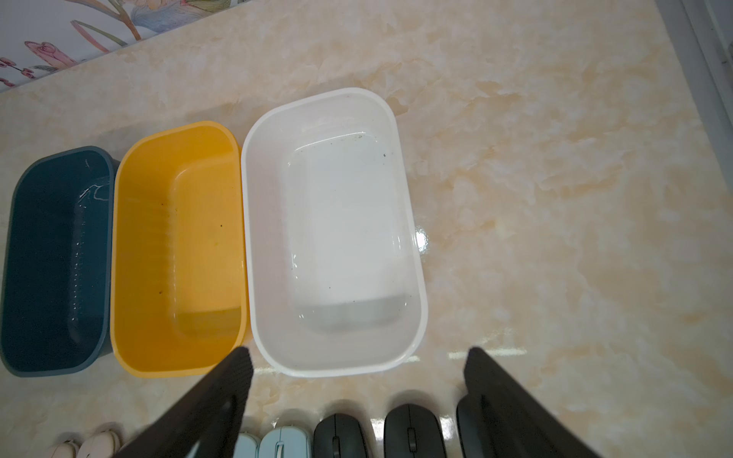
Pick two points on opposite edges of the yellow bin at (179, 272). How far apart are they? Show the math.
Physical span ≈ 24.4 cm
Edges: (178, 128), (178, 375)
Span in pixels = 375 - 128 = 247 px
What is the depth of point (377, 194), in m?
0.297
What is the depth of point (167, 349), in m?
0.294
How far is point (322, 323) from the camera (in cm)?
29.0
